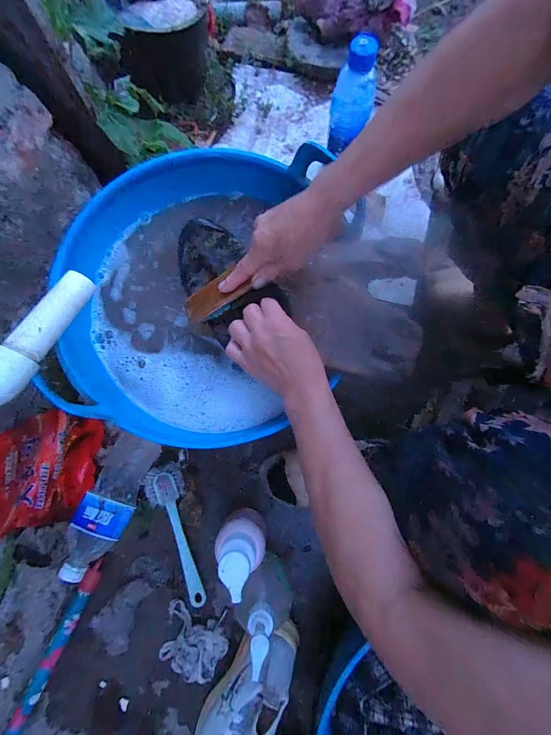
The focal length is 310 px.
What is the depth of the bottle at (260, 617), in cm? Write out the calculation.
Edges: (270, 552), (255, 681)
Physical span parallel to the image plane ~ 16.8 cm
Span in the image = sqrt((270 - 255)**2 + (681 - 552)**2) = 130 px
Distance = focal length * physical span / span in the image = 310 * 16.8 / 130 = 40.1 cm
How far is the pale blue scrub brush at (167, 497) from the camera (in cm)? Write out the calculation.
Edges: (166, 464), (195, 608)
Physical span parallel to the image plane ~ 22.7 cm
Span in the image = sqrt((195 - 166)**2 + (608 - 464)**2) = 147 px
Distance = focal length * physical span / span in the image = 310 * 22.7 / 147 = 47.9 cm
